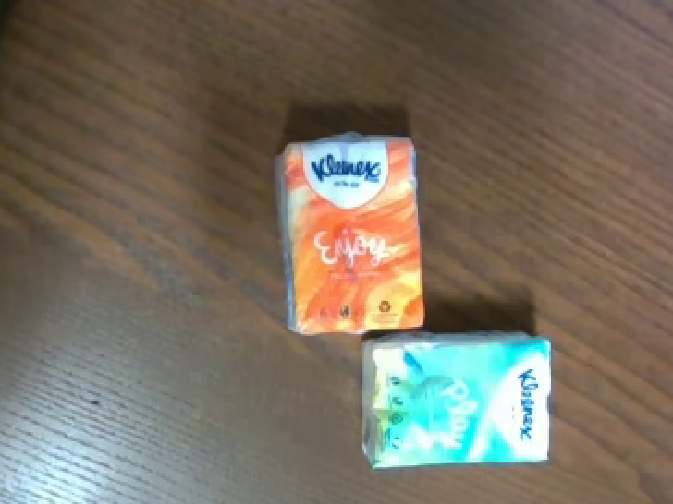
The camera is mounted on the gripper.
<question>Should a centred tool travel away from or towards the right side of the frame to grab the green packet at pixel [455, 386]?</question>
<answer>towards</answer>
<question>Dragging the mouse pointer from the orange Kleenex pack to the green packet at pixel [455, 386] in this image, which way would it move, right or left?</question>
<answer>right</answer>
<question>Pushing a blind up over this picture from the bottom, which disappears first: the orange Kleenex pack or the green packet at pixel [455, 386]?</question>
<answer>the green packet</answer>
